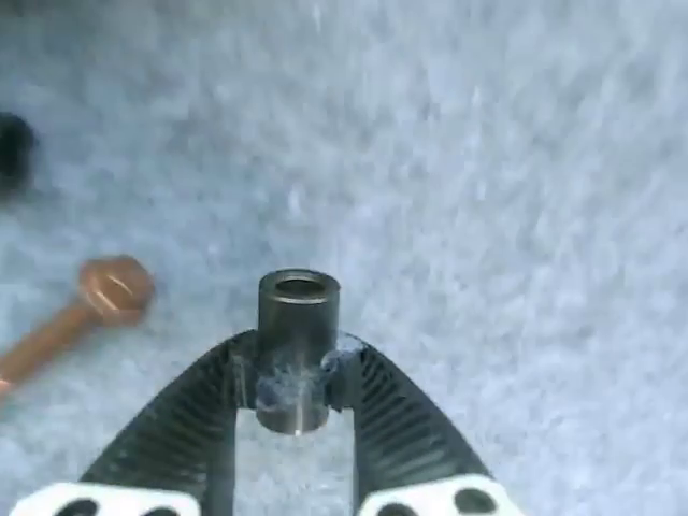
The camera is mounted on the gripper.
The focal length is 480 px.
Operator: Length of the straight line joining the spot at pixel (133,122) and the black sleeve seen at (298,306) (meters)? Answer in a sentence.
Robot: The 3D distance between the spot at pixel (133,122) and the black sleeve seen at (298,306) comes to 0.070m.
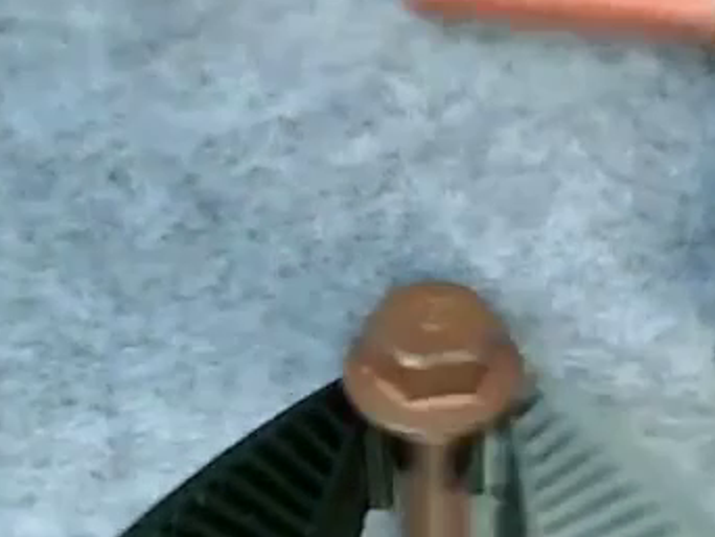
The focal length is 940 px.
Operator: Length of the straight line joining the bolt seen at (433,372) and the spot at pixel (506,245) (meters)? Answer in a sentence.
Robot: The 3D distance between the bolt seen at (433,372) and the spot at pixel (506,245) comes to 0.017m.
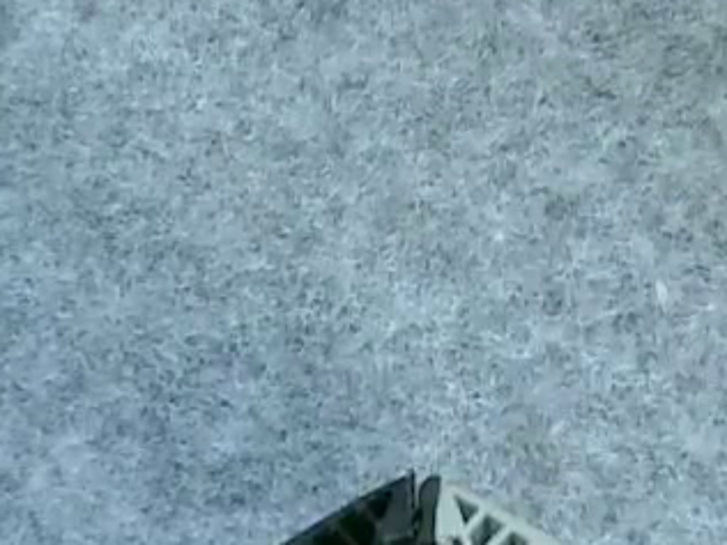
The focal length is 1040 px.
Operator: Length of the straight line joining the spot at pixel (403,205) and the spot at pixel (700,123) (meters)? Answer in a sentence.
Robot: The 3D distance between the spot at pixel (403,205) and the spot at pixel (700,123) comes to 0.043m.
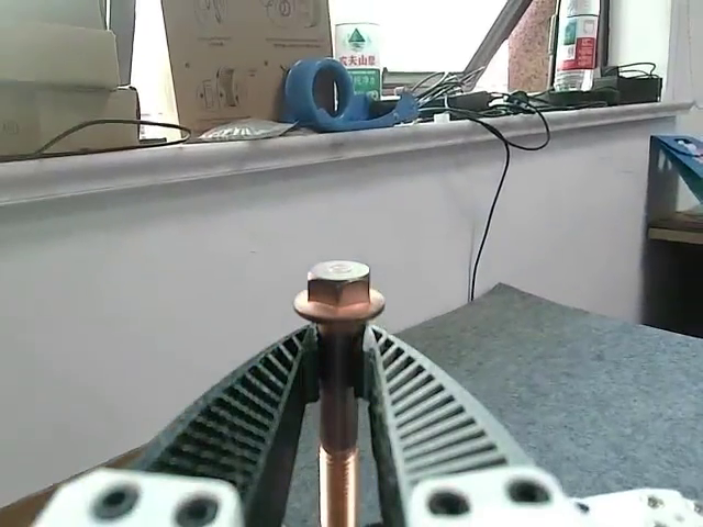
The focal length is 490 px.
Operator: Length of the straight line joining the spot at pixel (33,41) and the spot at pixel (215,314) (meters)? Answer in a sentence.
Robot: The 3D distance between the spot at pixel (33,41) and the spot at pixel (215,314) comes to 0.261m.
